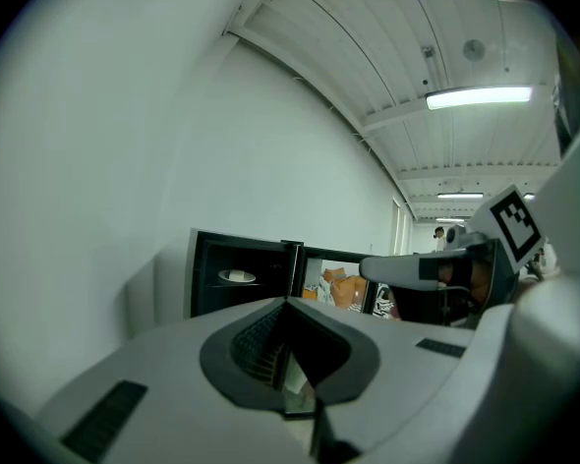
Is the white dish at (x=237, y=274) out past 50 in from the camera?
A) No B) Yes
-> A) No
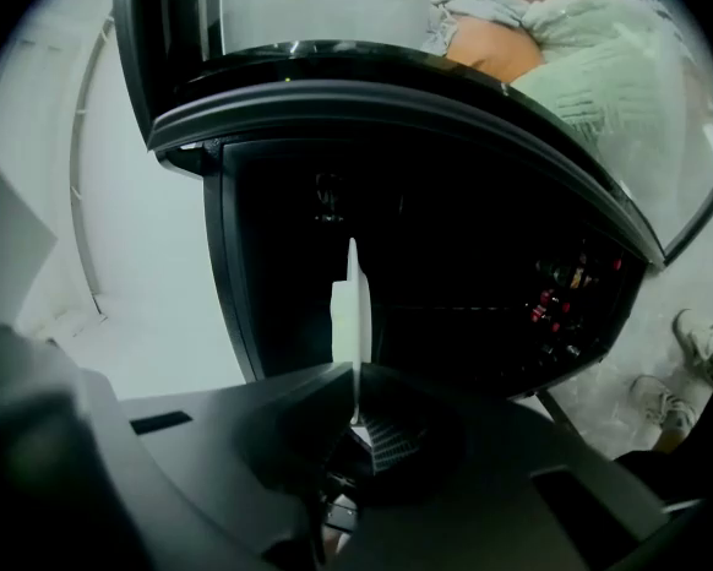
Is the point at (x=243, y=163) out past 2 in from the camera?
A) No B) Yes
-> B) Yes
